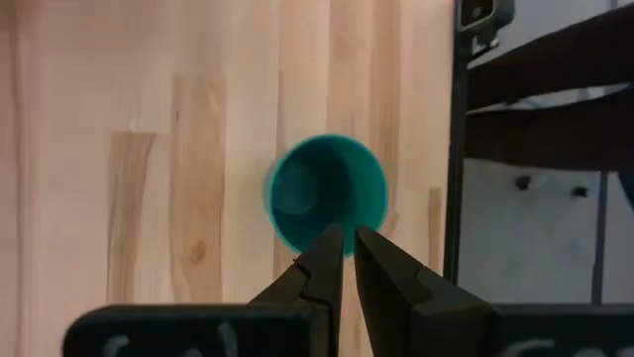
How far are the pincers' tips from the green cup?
7 inches.

